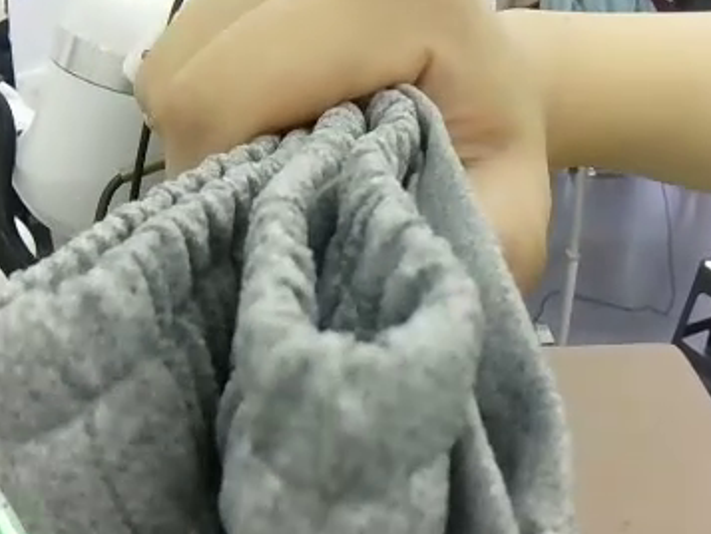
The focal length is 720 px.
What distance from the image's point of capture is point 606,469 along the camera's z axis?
70.3 cm

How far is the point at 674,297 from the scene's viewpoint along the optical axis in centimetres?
278.2

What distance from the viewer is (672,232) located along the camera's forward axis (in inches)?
132.68

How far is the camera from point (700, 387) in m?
0.822

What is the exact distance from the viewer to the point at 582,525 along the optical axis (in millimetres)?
635

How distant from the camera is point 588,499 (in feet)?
2.192

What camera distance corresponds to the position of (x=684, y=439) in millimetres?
737

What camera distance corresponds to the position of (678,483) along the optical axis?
67.7 cm
